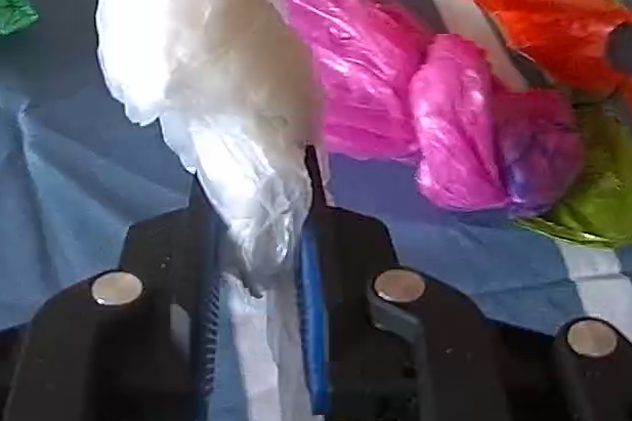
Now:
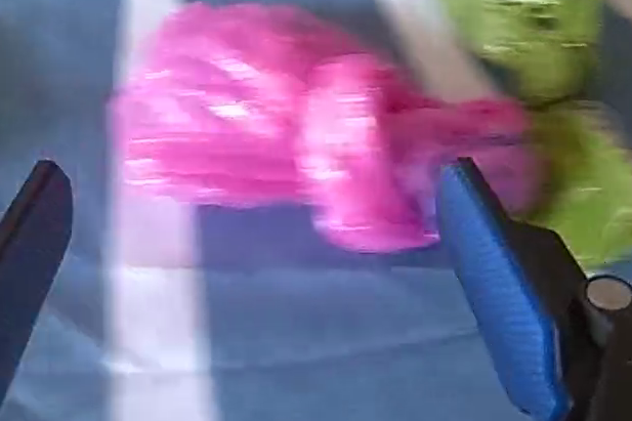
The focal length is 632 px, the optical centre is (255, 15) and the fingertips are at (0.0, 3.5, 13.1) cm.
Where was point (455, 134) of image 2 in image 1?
[538, 118]
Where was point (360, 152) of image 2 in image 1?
[478, 123]
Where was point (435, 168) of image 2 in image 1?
[528, 145]
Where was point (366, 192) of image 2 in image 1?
[473, 158]
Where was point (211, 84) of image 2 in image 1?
[329, 40]
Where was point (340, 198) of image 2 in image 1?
[450, 160]
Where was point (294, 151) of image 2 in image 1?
[418, 113]
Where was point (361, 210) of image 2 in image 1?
[465, 173]
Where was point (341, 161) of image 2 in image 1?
[460, 128]
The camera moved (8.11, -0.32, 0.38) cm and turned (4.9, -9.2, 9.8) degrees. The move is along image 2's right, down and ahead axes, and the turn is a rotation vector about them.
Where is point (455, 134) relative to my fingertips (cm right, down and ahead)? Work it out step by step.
Same point in image 1: (538, 118)
Lens distortion: too large to triangulate
Depth: about 19.0 cm
Right of the camera: about 6.3 cm
Down from the camera: about 3.8 cm
Offset = (right, down, depth) - fingertips = (6.3, 3.8, 19.0) - (0.0, 3.5, 13.1) = (6.3, 0.3, 5.9) cm
Is that point where the fingertips would close? no
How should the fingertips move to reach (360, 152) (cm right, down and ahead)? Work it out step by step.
Same point in image 1: (478, 123)
Lens distortion: large, but it has little effect on this depth
With the camera's turn undone = (478, 123) rotated by (-4.9, 9.2, -9.8) degrees = (627, 137)
Shift in x = 627 - 360 = 267 px
Pixels from centre = 627 - 255 = 372 px
Depth = (focal length * move right - pixels from centre * move ahead) / shift = (632 * 8.11 - 372 * 0.38) / 267 = (5125.52 - 141.36) / 267 = 4984.16 / 267 = 18.7 cm
Right of the camera: about 3.2 cm
Down from the camera: about 4.2 cm
Offset = (right, down, depth) - fingertips = (3.2, 4.2, 18.7) - (0.0, 3.5, 13.1) = (3.2, 0.7, 5.6) cm
Is that point where the fingertips would close? no
